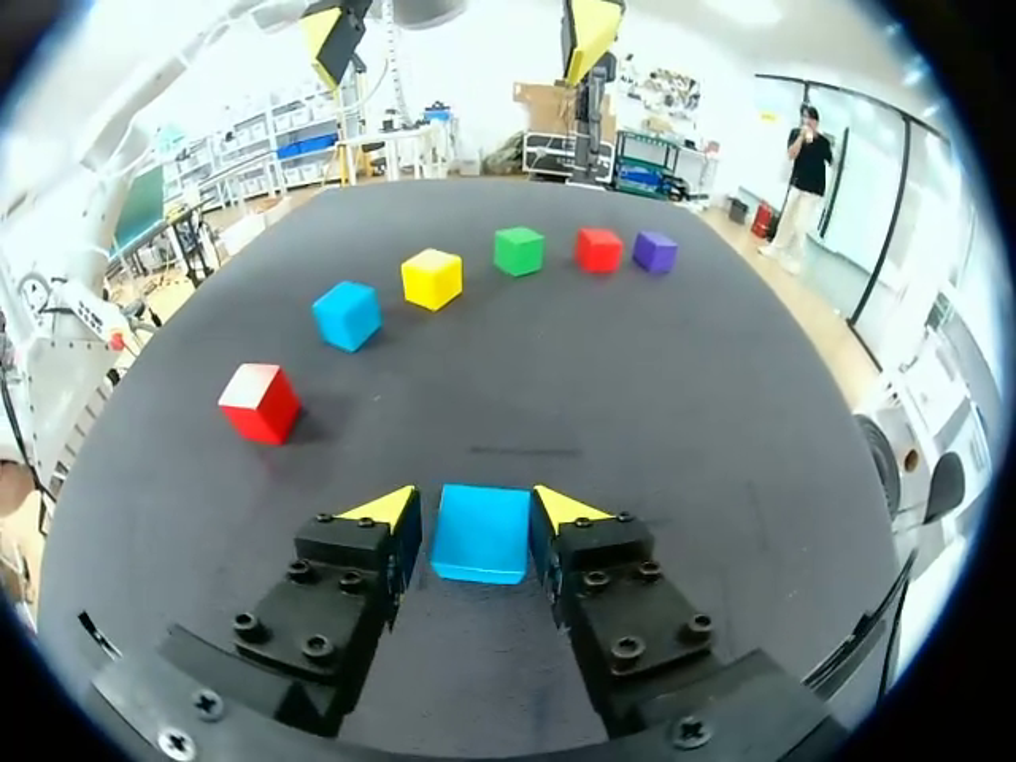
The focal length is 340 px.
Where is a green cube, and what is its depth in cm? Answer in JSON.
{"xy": [516, 245], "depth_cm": 24.6}
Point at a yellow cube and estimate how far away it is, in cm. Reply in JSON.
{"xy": [432, 273], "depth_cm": 21.3}
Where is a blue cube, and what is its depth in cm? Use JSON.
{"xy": [346, 313], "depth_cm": 18.4}
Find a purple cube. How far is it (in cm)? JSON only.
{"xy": [654, 250], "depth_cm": 26.5}
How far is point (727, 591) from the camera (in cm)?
9.5
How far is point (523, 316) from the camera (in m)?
0.23
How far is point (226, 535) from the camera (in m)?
0.11
